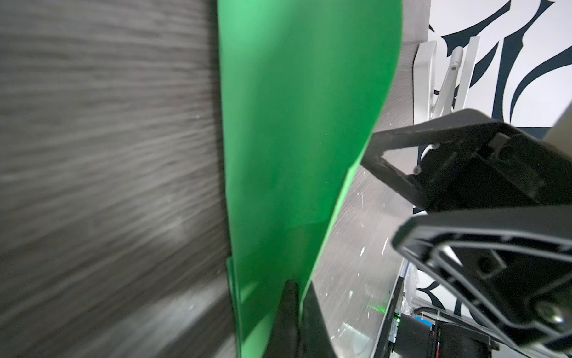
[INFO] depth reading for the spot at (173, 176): 62 mm.
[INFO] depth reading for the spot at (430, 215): 71 mm.
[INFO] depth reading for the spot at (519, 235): 64 mm.
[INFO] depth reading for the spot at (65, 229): 47 mm.
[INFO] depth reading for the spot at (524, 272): 83 mm.
